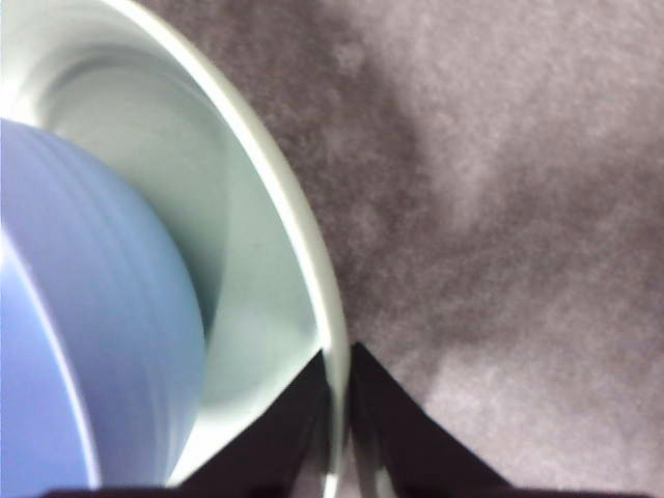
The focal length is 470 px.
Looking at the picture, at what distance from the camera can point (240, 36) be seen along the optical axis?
0.131m

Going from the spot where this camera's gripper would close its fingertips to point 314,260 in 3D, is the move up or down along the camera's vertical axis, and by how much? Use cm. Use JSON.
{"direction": "up", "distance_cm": 2.7}

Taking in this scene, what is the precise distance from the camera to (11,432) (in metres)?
0.085

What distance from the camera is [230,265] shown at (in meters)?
0.123

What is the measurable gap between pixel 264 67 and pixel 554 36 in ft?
0.240

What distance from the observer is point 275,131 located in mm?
131

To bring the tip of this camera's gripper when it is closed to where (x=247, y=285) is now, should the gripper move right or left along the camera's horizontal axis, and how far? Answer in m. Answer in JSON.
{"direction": "left", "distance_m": 0.025}

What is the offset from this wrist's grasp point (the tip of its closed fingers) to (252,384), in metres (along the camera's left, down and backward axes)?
(0.025, 0.008, -0.004)

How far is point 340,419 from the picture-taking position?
0.101 m

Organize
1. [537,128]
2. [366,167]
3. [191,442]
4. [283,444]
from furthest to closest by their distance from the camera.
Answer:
[191,442]
[366,167]
[537,128]
[283,444]

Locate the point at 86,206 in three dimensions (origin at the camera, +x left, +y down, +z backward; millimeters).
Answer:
(51, -8, -94)

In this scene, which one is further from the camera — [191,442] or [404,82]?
[191,442]

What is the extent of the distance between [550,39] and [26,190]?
10.5cm

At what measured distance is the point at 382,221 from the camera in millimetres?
120

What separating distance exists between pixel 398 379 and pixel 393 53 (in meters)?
0.084

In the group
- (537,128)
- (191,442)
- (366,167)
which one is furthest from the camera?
(191,442)

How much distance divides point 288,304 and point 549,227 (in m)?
0.063

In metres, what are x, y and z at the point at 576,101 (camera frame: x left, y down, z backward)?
(-0.048, -0.030, -0.095)

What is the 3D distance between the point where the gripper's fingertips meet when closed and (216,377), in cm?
3.8

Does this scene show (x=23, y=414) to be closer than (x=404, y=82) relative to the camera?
Yes

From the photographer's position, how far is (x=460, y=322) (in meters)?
0.116

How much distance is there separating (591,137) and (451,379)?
6.6 cm

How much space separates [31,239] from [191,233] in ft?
0.157

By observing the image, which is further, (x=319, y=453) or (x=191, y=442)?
(x=191, y=442)

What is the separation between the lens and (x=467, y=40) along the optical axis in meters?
0.103

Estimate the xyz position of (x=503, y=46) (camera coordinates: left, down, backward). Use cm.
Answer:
(-3.5, -4.3, -9.9)

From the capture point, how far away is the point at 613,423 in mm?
104
